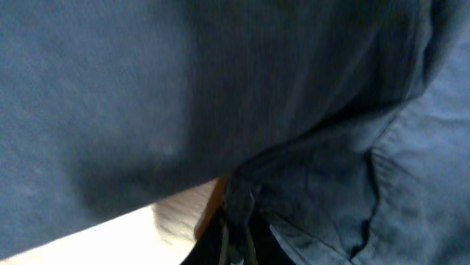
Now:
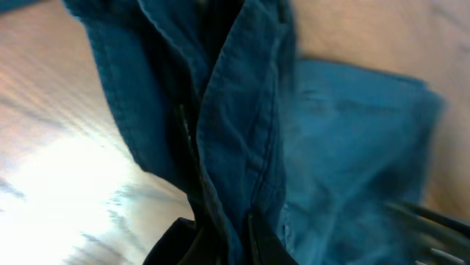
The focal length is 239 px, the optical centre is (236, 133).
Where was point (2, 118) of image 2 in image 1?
out of view
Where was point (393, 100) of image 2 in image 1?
out of view
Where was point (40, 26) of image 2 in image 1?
out of view
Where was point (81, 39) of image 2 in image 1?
out of view
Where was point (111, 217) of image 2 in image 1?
out of view
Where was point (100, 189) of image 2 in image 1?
out of view
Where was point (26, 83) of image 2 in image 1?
out of view
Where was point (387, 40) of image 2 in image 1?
out of view
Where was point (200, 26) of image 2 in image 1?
out of view
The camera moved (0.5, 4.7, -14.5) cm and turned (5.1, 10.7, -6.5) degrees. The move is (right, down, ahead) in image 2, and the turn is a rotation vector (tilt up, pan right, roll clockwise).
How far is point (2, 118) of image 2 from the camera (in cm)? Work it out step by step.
Match in image 1: out of view, so can't triangulate
Estimated depth ≈ 20.0 cm
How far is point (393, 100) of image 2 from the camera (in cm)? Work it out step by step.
Match in image 1: out of view, so can't triangulate
Estimated depth ≈ 36.3 cm
